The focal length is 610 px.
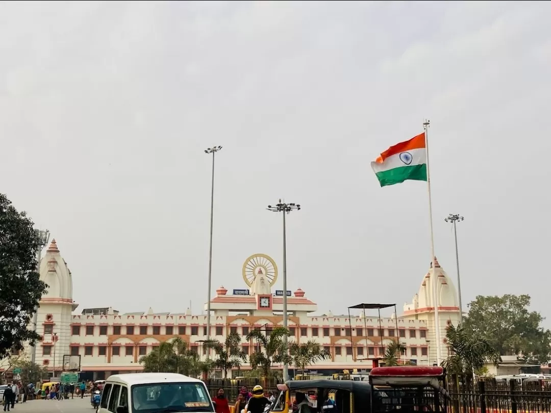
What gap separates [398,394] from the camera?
11492 mm

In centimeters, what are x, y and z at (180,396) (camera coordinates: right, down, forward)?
(-161, 322, 1031)

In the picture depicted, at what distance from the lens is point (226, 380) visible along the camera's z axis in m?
31.8

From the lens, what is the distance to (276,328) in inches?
1382

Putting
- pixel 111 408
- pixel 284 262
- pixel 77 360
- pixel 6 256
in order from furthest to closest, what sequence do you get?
pixel 77 360, pixel 284 262, pixel 6 256, pixel 111 408

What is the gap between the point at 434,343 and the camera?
74.2 meters

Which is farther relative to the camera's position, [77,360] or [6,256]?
[77,360]

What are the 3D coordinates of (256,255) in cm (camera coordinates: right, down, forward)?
(-215, 564, 7044)

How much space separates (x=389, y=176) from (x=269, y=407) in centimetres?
1362

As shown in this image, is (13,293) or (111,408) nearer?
(111,408)

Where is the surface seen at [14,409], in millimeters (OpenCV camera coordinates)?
(-13754, 10668, 32031)

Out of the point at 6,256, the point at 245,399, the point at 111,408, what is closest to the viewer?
the point at 111,408

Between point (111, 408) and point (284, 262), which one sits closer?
point (111, 408)

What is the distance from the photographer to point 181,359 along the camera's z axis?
47.3m

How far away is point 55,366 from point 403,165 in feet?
158

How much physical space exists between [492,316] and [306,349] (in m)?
50.7

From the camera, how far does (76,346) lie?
63.4 metres

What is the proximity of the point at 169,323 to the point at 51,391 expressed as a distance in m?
21.4

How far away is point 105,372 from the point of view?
64.0 metres

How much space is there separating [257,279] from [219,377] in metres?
26.6

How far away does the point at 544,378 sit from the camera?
38938 mm

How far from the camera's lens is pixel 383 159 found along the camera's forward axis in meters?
24.6

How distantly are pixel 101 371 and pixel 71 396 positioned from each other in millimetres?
10783
